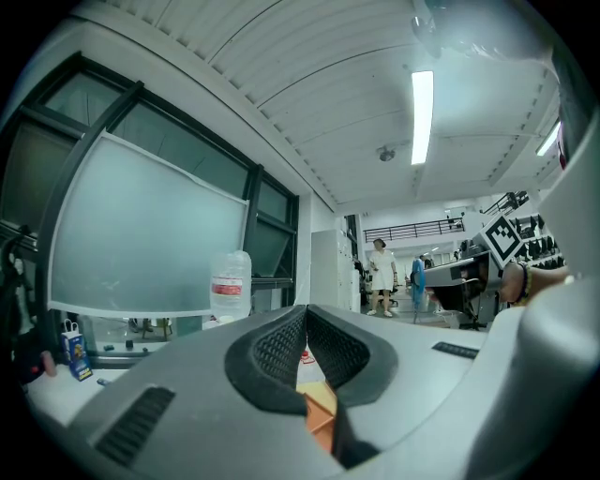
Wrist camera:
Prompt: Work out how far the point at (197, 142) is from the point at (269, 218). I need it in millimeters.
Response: Roughly 1221 mm in a straight line.

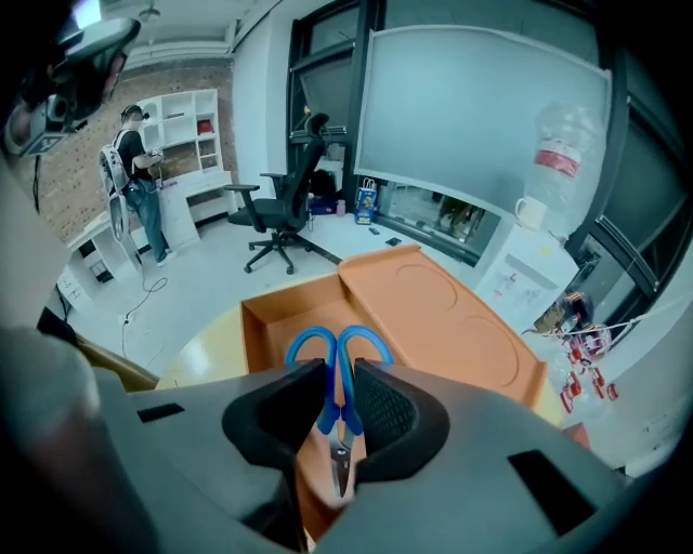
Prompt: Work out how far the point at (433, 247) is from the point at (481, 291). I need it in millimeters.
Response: Roughly 686 mm in a straight line.

